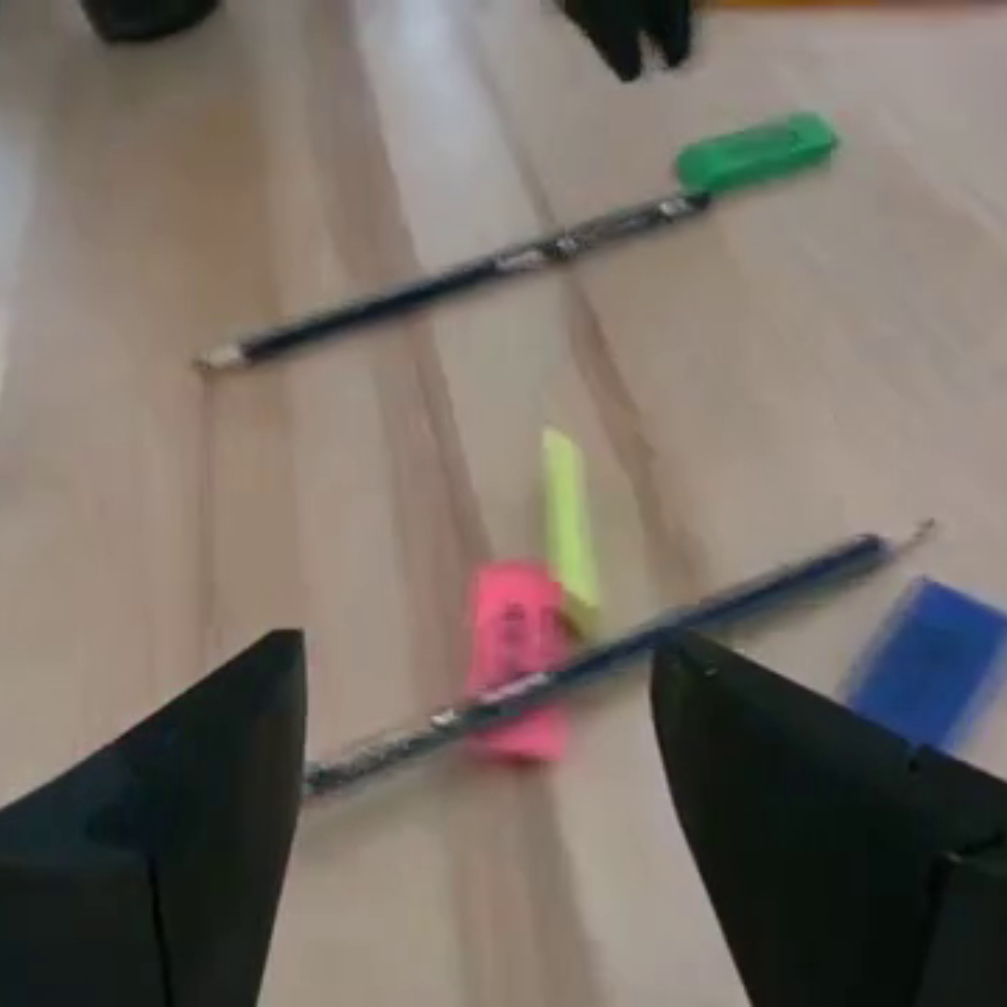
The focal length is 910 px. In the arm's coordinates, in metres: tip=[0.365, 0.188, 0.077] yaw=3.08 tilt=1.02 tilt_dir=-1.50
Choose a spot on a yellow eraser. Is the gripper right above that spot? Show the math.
Yellow eraser: at (569, 524)
Going straight down, the gripper lands at: (538, 870)
Error right in the image ≈ 0.016 m
Error up in the image ≈ 0.073 m
Image right, in the arm's axes = (cos(yaw), sin(yaw)) = (cos(3.08), sin(3.08)) = (-0.998, 0.062)
Image up, in the arm's axes = (-sin(yaw), cos(yaw)) = (-0.062, -0.998)
Move = error right × image right + error up × image up = 0.016 × (-0.998, 0.062) + 0.073 × (-0.062, -0.998) = (-0.020, -0.072) m
New position = tip + move = (0.365, 0.188) + (-0.020, -0.072) = (0.345, 0.116) m
Distance to move = √((-0.020)² + (-0.072)²) = 0.075 m
Lined up (within 0.02 m)? 0.075 ≥ 0.02, so no
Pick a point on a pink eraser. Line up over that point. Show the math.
Pink eraser: at (513, 664)
Going straight down, the gripper lands at: (538, 870)
Error right in the image ≈ -0.001 m
Error up in the image ≈ 0.044 m
Image right, in the arm's axes = (cos(yaw), sin(yaw)) = (cos(3.08), sin(3.08)) = (-0.998, 0.062)
Image up, in the arm's axes = (-sin(yaw), cos(yaw)) = (-0.062, -0.998)
Move = error right × image right + error up × image up = -0.001 × (-0.998, 0.062) + 0.044 × (-0.062, -0.998) = (-0.002, -0.044) m
New position = tip + move = (0.365, 0.188) + (-0.002, -0.044) = (0.363, 0.144) m
Distance to move = √((-0.002)² + (-0.044)²) = 0.044 m
Lined up already (within 0.02 m)? 0.044 ≥ 0.02, so no
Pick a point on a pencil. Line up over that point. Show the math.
Pencil: at (613, 658)
Going straight down, the gripper lands at: (538, 870)
Error right in the image ≈ 0.021 m
Error up in the image ≈ 0.045 m
Image right, in the arm's axes = (cos(yaw), sin(yaw)) = (cos(3.08), sin(3.08)) = (-0.998, 0.062)
Image up, in the arm's axes = (-sin(yaw), cos(yaw)) = (-0.062, -0.998)
Move = error right × image right + error up × image up = 0.021 × (-0.998, 0.062) + 0.045 × (-0.062, -0.998) = (-0.024, -0.044) m
New position = tip + move = (0.365, 0.188) + (-0.024, -0.044) = (0.341, 0.144) m
Distance to move = √((-0.024)² + (-0.044)²) = 0.050 m
Lined up already (within 0.02 m)? 0.050 ≥ 0.02, so no
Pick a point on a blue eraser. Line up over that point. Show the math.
Blue eraser: at (935, 653)
Going straight down, the gripper lands at: (538, 870)
Error right in the image ≈ 0.087 m
Error up in the image ≈ 0.038 m
Image right, in the arm's axes = (cos(yaw), sin(yaw)) = (cos(3.08), sin(3.08)) = (-0.998, 0.062)
Image up, in the arm's axes = (-sin(yaw), cos(yaw)) = (-0.062, -0.998)
Move = error right × image right + error up × image up = 0.087 × (-0.998, 0.062) + 0.038 × (-0.062, -0.998) = (-0.089, -0.033) m
New position = tip + move = (0.365, 0.188) + (-0.089, -0.033) = (0.276, 0.155) m
Distance to move = √((-0.089)² + (-0.033)²) = 0.095 m
Lined up already (within 0.02 m)? 0.095 ≥ 0.02, so no
